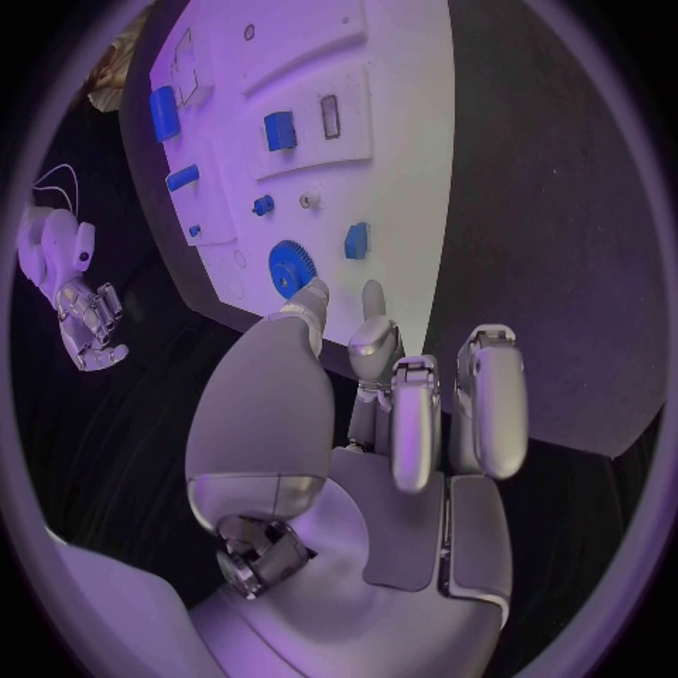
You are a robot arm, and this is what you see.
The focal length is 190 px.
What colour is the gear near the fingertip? Blue
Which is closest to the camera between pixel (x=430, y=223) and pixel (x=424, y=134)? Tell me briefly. Between pixel (x=430, y=223) and pixel (x=424, y=134), the lens is nearest to pixel (x=424, y=134).
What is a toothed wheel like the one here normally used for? Transmitting rotation between machine parts
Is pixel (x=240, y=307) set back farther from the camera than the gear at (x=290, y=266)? yes
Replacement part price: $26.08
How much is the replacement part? $26.08
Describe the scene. A robotic hand with metallic fingers reaches towards a pale work surface holding several small parts and flat boards. Another robotic hand is visible at the left against a dark background. The view is circular, with dark edges and a purple tint.
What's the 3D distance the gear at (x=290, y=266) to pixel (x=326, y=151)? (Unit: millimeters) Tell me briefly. The vector from the gear at (x=290, y=266) to pixel (x=326, y=151) has a length of 98 mm.
